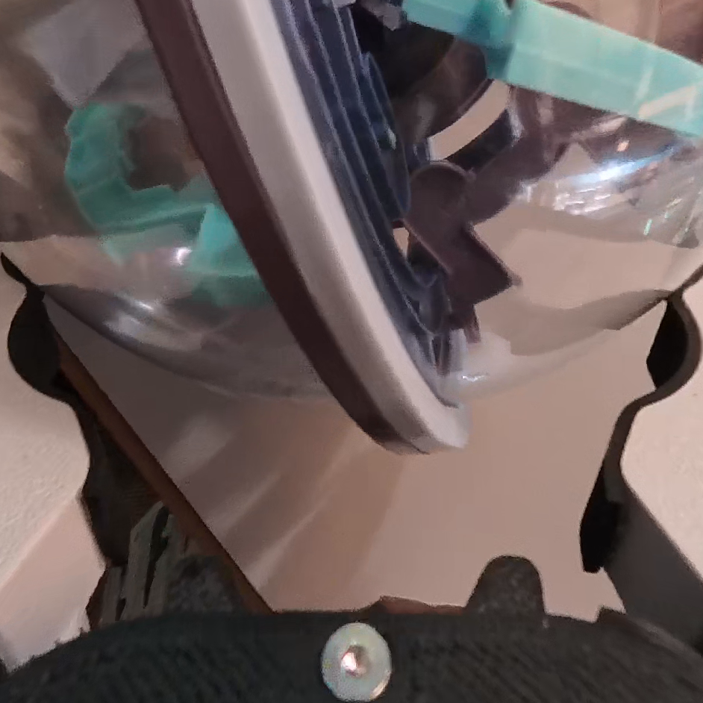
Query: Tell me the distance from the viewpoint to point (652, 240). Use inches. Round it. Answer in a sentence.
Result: Point (652, 240) lies at roughly 3 in from the camera.
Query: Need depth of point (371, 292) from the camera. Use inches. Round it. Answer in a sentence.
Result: From the viewpoint of this photo, point (371, 292) is 3 in away.
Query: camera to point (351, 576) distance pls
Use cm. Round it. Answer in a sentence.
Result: Seen from the camera, point (351, 576) lies at a depth of 20 cm.
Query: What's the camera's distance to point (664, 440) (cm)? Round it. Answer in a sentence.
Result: Point (664, 440) is at a depth of 8 cm.
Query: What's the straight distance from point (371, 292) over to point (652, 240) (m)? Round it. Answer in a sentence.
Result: The estimated distance from point (652, 240) to point (371, 292) is 0.04 m.
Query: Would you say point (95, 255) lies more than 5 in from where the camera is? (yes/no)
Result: No
